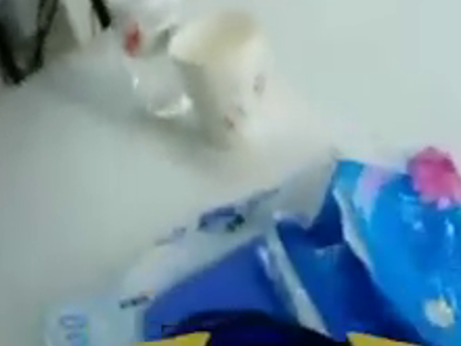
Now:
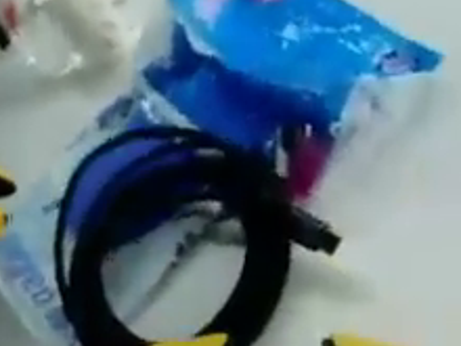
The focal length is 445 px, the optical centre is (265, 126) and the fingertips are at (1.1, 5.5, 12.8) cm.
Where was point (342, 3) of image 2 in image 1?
out of view
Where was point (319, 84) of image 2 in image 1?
[446, 338]
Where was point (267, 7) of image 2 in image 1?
[422, 209]
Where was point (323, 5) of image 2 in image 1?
out of view
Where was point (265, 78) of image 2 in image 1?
[404, 314]
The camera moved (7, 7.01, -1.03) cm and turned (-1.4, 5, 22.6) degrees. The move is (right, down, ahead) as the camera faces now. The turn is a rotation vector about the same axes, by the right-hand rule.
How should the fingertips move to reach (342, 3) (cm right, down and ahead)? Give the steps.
In image 1: out of view, so can't triangulate
Estimated depth ≈ 21.5 cm
Right of the camera ≈ 3.9 cm
Down from the camera ≈ -6.2 cm
Offset = (right, down, depth) - fingertips = (3.9, -6.2, 21.5) - (1.1, 5.5, 12.8) = (2.8, -11.7, 8.7) cm
If I closed now, would that point be between the fingertips? no
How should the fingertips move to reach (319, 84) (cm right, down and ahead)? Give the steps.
In image 1: (446, 338)
Lens distortion: too large to triangulate
Estimated depth ≈ 16.6 cm
Right of the camera = (x - centre x) · depth / focal length = (319 - 265) · 16.6 / 445 = 2.0 cm
Down from the camera = (y - centre y) · depth / focal length = (84 - 126) · 16.6 / 445 = -1.6 cm
Offset = (right, down, depth) - fingertips = (2.0, -1.6, 16.6) - (1.1, 5.5, 12.8) = (0.9, -7.1, 3.8) cm
If I closed now, would that point be between the fingertips? no
